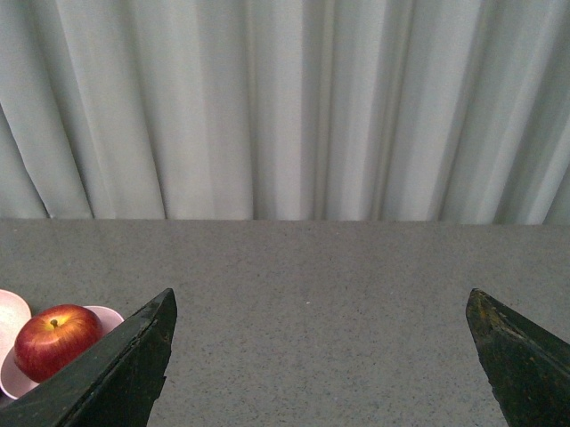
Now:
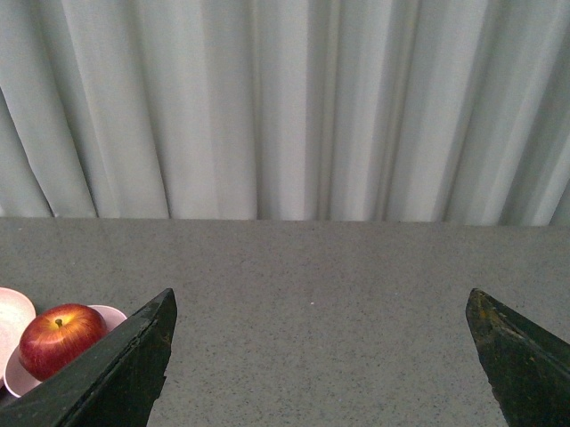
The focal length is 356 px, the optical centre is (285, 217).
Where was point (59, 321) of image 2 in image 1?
[54, 322]
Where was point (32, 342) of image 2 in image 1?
[27, 343]
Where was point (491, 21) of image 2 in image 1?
[484, 22]
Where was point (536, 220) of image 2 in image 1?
[530, 218]
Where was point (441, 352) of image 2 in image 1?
[436, 350]
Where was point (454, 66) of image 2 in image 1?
[448, 66]
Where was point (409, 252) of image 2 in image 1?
[404, 251]
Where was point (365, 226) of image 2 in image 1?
[361, 225]
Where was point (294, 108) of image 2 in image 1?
[289, 109]
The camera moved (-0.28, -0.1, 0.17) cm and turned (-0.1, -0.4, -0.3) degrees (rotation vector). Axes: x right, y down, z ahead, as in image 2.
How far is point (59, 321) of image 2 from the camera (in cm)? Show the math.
In image 1: (54, 322)
Lens distortion: small
Without the rotation = (54, 322) rotated by (0.1, 0.4, 0.3) degrees = (57, 320)
Parallax in x = 57 − 59 = -2 px, too small to triangulate
Depth ≈ 36.1 cm
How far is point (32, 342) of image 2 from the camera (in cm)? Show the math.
In image 1: (27, 343)
Lens distortion: small
Without the rotation = (27, 343) rotated by (0.1, 0.4, 0.3) degrees = (30, 340)
Parallax in x = 30 − 32 = -2 px, too small to triangulate
Depth ≈ 35.0 cm
